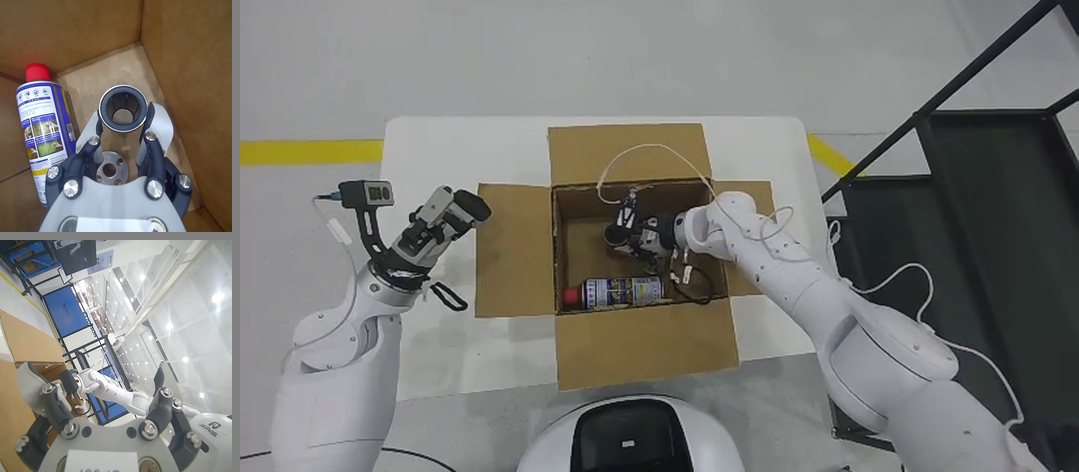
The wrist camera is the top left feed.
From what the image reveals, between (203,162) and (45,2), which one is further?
(203,162)

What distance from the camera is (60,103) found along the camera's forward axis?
0.495ft

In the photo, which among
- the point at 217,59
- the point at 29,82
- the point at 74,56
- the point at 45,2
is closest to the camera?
the point at 217,59

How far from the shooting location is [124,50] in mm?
177

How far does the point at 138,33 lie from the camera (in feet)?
0.53

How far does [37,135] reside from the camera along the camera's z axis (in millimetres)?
131

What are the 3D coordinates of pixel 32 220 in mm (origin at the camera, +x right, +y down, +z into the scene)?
(-104, 130, 128)

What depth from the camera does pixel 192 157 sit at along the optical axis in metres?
0.15

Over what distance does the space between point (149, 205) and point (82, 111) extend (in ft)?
0.54

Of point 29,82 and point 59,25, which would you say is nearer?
point 59,25

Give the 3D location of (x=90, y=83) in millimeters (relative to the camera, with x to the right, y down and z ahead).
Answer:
(-44, -56, 186)

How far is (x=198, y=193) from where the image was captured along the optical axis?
0.521 ft

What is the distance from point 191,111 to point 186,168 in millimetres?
104

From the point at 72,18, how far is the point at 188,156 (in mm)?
235

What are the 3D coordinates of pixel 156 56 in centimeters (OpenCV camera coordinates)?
(5.6, -8.1, 14.4)

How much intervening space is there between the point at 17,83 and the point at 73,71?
93mm

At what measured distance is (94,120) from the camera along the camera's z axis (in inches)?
4.33

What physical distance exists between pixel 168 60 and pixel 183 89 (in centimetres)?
3.8

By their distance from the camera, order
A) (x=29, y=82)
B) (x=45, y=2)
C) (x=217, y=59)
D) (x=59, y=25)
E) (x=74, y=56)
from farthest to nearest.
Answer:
(x=74, y=56) → (x=29, y=82) → (x=59, y=25) → (x=45, y=2) → (x=217, y=59)

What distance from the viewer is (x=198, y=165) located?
139 mm

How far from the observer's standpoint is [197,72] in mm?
80

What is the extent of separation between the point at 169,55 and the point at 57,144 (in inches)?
6.53
